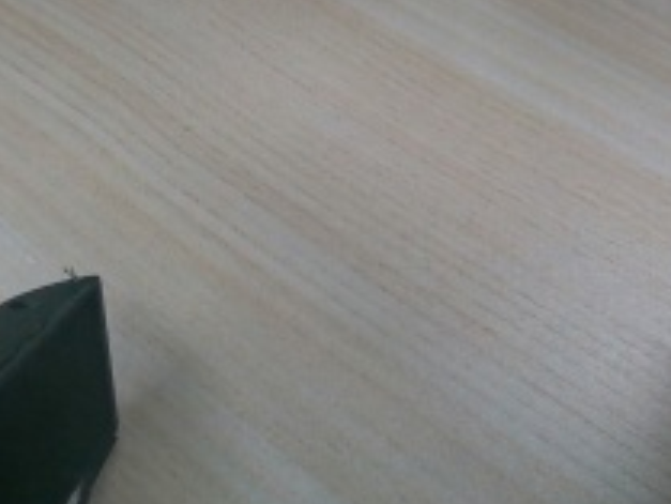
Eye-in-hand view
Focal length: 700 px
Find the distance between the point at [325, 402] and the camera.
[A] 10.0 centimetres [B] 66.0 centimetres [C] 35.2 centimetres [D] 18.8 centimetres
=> [A] 10.0 centimetres
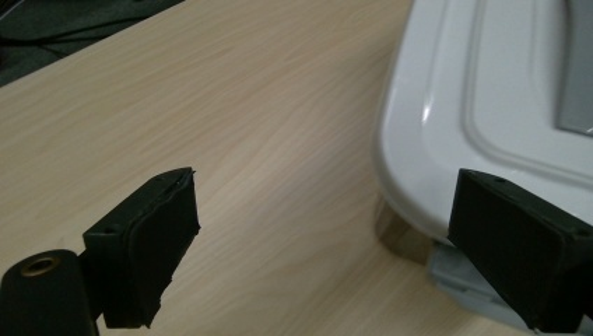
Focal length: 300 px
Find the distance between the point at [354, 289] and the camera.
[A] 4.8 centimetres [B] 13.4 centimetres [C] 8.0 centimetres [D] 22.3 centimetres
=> [D] 22.3 centimetres
